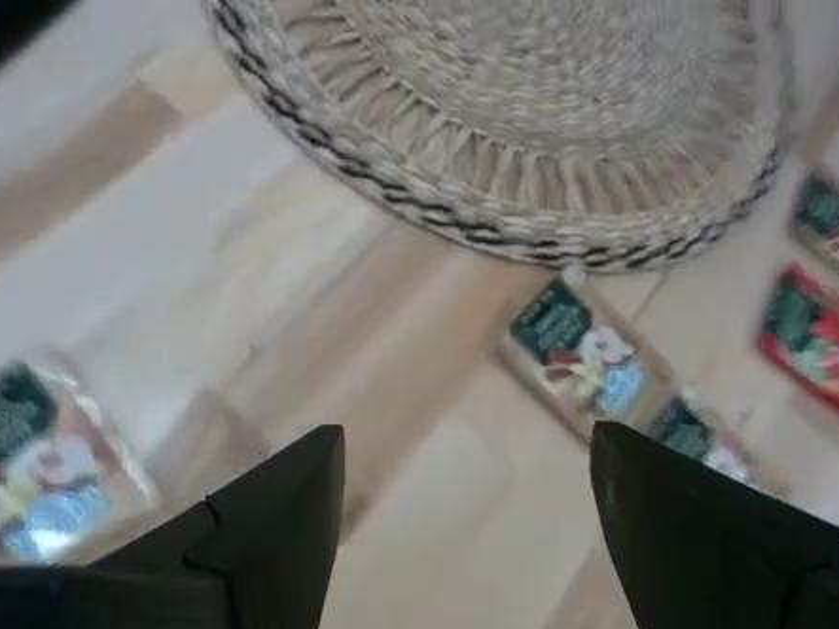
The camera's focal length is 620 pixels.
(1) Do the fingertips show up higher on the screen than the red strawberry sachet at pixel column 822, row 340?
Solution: No
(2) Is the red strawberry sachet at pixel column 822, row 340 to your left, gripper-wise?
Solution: No
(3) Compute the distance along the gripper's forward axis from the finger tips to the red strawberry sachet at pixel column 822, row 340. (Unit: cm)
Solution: Approximately 22.3 cm
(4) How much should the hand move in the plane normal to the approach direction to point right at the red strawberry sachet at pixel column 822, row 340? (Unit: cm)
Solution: Right by 21.4 cm, down by 5.7 cm
